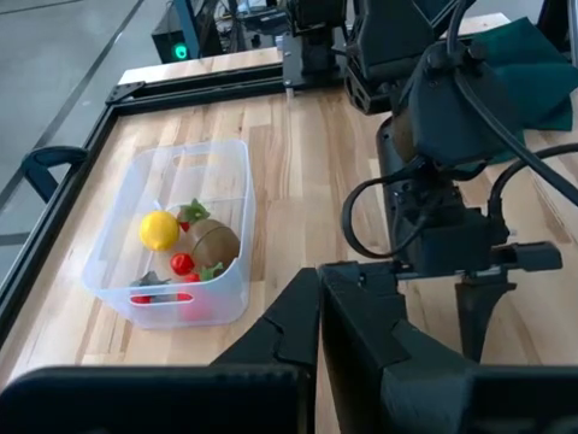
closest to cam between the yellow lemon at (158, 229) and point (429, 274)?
Pretty sure it's point (429, 274).

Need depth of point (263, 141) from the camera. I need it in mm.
It's about 588 mm away.

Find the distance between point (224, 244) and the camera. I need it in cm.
Around 40.4 cm.

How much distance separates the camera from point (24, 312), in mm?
Roughly 428 mm from the viewpoint.

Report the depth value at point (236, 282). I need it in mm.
Close to 362 mm.

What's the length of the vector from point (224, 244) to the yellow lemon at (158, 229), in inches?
Around 3.0 in.

